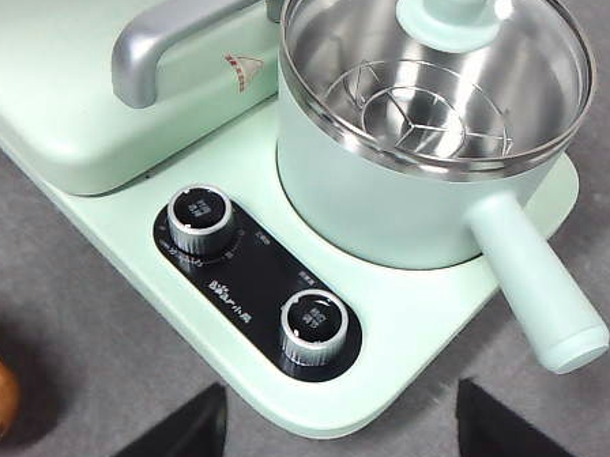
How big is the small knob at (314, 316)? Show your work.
Actual size: about 3.7 cm
Edge pixels: (314, 289), (314, 365)
Size in pixels = 365 - 289 = 76 px
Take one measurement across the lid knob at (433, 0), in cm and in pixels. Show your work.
Actual size: about 4.3 cm
Edge pixels: (399, 0), (490, 0)
Size in pixels = 490 - 399 = 91 px
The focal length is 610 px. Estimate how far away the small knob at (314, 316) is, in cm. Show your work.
Depth = focal length * actual size / size in pixels = 610 * 3.7 / 76 = 29.7 cm
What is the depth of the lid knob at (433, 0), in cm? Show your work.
Depth = focal length * actual size / size in pixels = 610 * 4.3 / 91 = 28.8 cm
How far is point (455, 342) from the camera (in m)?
0.39
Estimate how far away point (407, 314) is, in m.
0.33
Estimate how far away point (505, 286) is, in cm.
28.4
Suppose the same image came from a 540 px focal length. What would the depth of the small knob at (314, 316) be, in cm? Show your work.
Depth = focal length * actual size / size in pixels = 540 * 3.7 / 76 = 26.3 cm
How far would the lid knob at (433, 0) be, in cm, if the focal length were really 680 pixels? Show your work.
Depth = focal length * actual size / size in pixels = 680 * 4.3 / 91 = 32.1 cm
